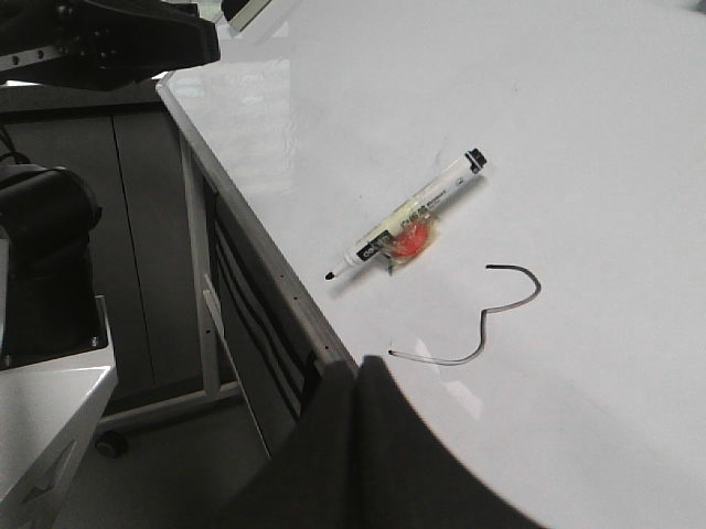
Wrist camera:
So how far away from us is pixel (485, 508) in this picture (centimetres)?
~6.4 cm.

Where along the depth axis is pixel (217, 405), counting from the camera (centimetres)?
~131.0 cm.

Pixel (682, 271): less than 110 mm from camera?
No.

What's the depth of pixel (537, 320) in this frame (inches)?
~11.8 in.

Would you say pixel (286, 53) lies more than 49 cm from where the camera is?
Yes.

